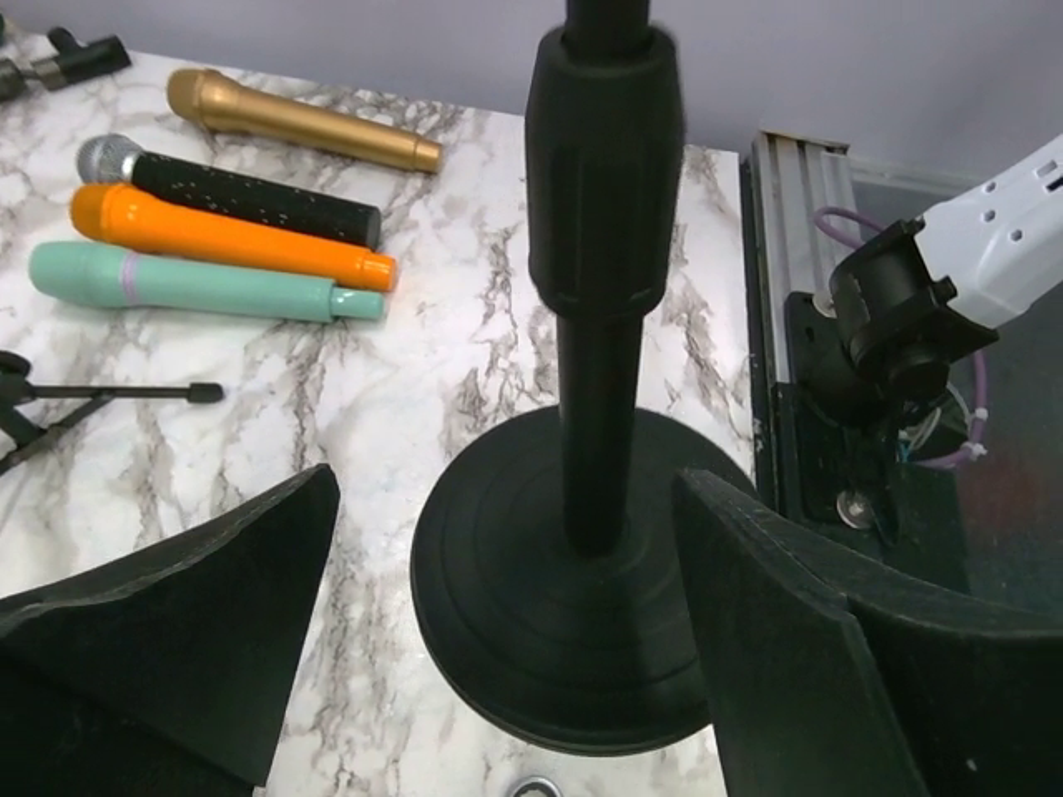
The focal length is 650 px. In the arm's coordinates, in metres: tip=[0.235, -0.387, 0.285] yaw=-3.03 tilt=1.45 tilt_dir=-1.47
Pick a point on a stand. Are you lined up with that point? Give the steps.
Stand: at (552, 605)
Where the gripper would land if lowered straight down: (500, 555)
Gap right in the image ~ 0.015 m
Gap up in the image ~ -0.014 m
Image right, in the arm's axes = (cos(yaw), sin(yaw)) = (cos(-3.03), sin(-3.03)) = (-0.994, -0.111)
Image up, in the arm's axes = (-sin(yaw), cos(yaw)) = (0.111, -0.994)
Move = gap right * image right + gap up * image up = 0.015 * (-0.994, -0.111) + (-0.014) * (0.111, -0.994) = (-0.016, 0.012) m
New position = tip + move = (0.235, -0.387) + (-0.016, 0.012) = (0.219, -0.375) m
Length of the move = sqrt((-0.016)**2 + 0.012**2) = 0.02000 m
Lined up (within 0.02 m)? 0.02000 >= 0.02, so no
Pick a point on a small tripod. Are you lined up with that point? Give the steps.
Small tripod: at (30, 439)
Where the gripper would land if lowered straight down: (500, 555)
Gap right in the image ~ -0.286 m
Gap up in the image ~ 0.133 m
Image right, in the arm's axes = (cos(yaw), sin(yaw)) = (cos(-3.03), sin(-3.03)) = (-0.994, -0.111)
Image up, in the arm's axes = (-sin(yaw), cos(yaw)) = (0.111, -0.994)
Move = gap right * image right + gap up * image up = -0.286 * (-0.994, -0.111) + 0.133 * (0.111, -0.994) = (0.299, -0.100) m
New position = tip + move = (0.235, -0.387) + (0.299, -0.100) = (0.534, -0.487) m
Length of the move = sqrt(0.299**2 + (-0.100)**2) = 0.315 m
Lined up (within 0.02 m)? 0.315 >= 0.02, so no
